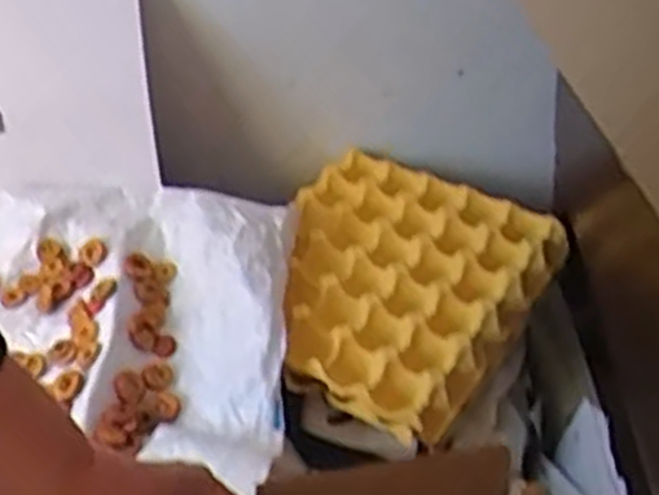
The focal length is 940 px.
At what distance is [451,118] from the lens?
108.1 centimetres

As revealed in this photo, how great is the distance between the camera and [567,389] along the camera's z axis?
3.259 ft

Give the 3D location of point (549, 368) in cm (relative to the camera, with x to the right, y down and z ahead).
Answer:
(23.8, 13.1, 101.2)

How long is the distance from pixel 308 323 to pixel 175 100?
0.337m

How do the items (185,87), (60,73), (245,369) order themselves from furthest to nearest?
(185,87) → (60,73) → (245,369)

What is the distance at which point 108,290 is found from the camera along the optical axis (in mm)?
862

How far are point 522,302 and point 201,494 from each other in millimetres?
468

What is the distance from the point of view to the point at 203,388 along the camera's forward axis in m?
0.825

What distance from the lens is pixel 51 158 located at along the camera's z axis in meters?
0.926

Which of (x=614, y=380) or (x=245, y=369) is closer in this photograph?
(x=245, y=369)

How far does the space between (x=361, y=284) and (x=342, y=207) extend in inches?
3.78

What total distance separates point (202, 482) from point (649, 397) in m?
0.517

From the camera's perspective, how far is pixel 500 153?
1056 millimetres

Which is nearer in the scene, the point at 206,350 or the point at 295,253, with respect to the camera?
the point at 206,350

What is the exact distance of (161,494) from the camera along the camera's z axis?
0.458 m

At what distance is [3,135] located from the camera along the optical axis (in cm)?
93.2

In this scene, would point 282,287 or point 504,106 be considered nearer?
point 282,287

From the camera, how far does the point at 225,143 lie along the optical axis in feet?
3.515

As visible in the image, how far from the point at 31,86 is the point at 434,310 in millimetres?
447

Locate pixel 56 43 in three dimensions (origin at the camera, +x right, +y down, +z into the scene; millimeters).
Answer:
(-262, -196, 912)

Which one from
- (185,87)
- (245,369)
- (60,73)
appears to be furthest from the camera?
(185,87)

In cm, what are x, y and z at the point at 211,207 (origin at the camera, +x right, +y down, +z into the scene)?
(-11.6, -3.9, 92.9)

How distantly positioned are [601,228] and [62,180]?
53.9 centimetres
